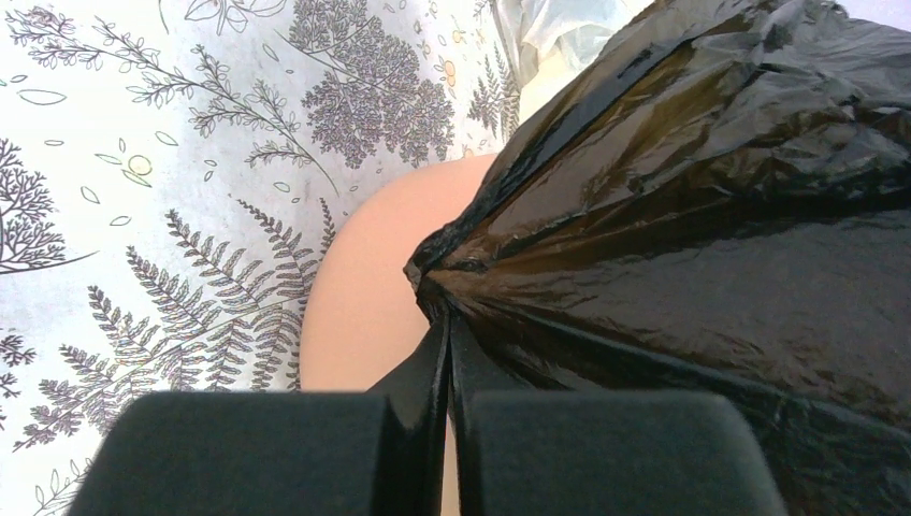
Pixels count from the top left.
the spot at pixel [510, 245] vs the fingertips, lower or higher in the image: Higher.
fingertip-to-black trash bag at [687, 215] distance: 75 mm.
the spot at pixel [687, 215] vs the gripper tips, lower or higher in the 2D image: Higher.
